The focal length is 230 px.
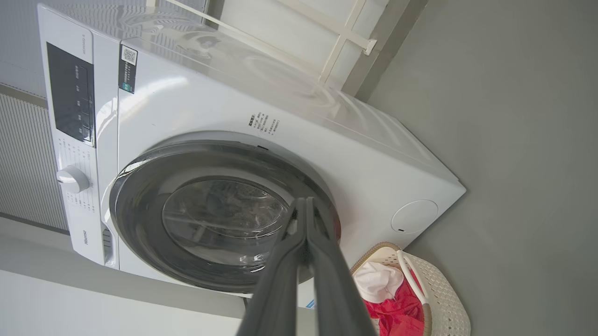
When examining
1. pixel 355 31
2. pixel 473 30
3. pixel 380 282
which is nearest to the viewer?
pixel 380 282

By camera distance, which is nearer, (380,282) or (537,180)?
(537,180)

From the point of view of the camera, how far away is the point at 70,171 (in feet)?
1.365

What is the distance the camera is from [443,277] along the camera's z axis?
1.402 feet

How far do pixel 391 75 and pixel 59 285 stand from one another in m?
1.955

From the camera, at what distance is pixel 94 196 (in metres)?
0.450

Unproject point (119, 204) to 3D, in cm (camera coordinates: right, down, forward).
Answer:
(-31.9, 6.9, 40.1)

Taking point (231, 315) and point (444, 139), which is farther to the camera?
point (231, 315)

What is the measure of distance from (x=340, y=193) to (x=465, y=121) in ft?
1.124

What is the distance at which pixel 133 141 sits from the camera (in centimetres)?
37.8

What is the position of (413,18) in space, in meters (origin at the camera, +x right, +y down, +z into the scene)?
(0.421, -0.541, 0.822)

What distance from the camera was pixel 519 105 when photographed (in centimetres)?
40.1

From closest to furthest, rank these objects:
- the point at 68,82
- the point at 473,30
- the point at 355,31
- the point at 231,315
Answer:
1. the point at 68,82
2. the point at 473,30
3. the point at 355,31
4. the point at 231,315

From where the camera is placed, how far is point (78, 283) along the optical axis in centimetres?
121.0

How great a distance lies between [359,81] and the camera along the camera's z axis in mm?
954

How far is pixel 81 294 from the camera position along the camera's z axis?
1185 millimetres

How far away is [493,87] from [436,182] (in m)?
0.249

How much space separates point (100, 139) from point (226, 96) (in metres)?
0.249

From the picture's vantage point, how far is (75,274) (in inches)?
49.31

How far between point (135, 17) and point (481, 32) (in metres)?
0.758

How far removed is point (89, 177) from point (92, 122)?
126 mm

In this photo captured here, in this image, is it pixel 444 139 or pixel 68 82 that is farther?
pixel 444 139

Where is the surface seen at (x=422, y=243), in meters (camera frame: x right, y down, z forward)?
(0.281, 0.177, 0.517)
